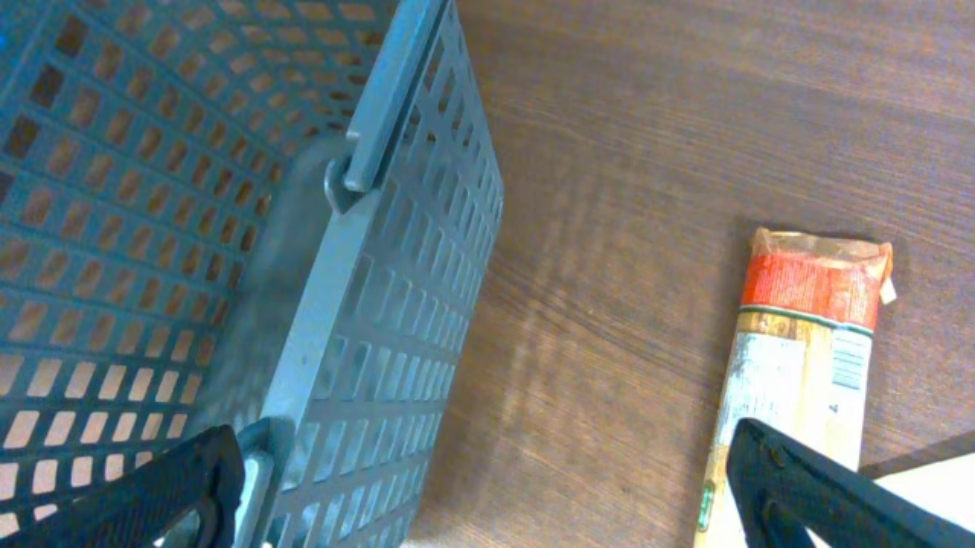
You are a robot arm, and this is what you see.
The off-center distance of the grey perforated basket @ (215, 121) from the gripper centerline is 0.22 metres to the left.
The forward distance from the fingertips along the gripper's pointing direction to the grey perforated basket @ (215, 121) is 0.34 metres.
